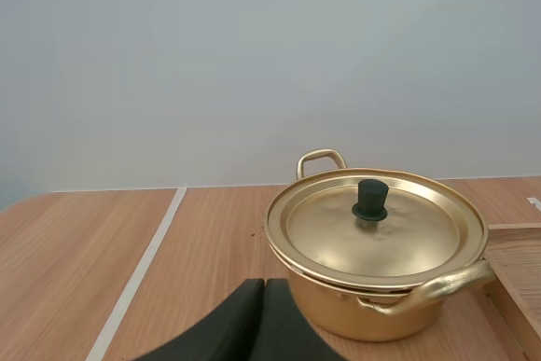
Is the gold pot at (376, 244) narrow enough to fit in the gripper, which opens to 0.07 m? Answer: no
Which way does the gold pot at (376, 244) need to move, left or right, to be horizontally centred in the photo? Answer: left
